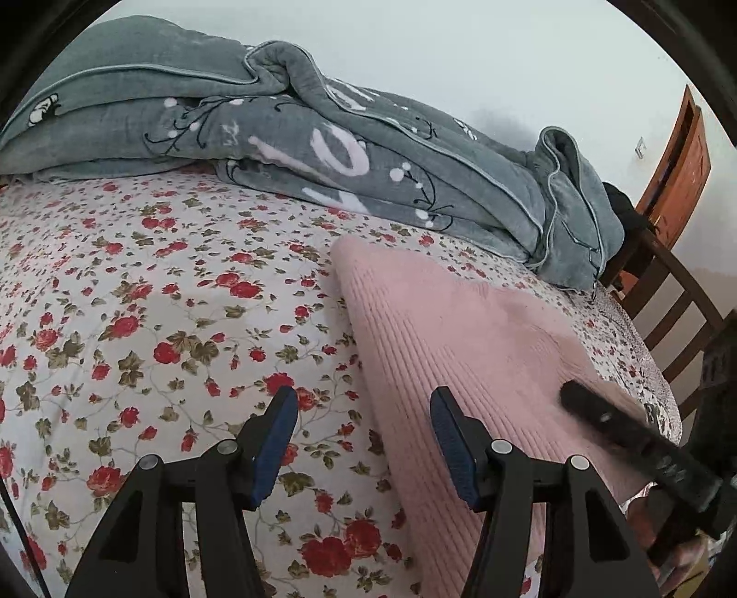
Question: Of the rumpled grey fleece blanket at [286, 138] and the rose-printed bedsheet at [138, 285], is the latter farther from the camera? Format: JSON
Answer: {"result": false}

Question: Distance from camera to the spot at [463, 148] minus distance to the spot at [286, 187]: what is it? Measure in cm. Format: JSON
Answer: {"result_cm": 5.8}

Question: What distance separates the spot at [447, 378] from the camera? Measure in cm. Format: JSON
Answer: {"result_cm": 14.5}

